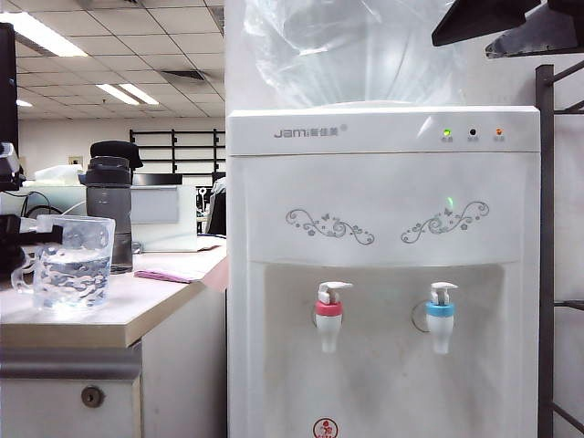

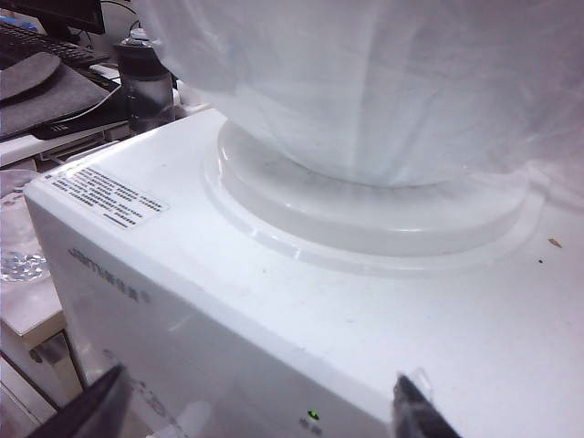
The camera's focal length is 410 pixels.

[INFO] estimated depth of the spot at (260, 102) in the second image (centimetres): 16.0
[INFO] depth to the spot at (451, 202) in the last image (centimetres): 21.2
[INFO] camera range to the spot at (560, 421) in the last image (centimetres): 14.1
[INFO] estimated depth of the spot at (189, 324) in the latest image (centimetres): 18.5
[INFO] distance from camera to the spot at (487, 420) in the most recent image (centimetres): 14.0
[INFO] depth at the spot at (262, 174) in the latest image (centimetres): 22.9
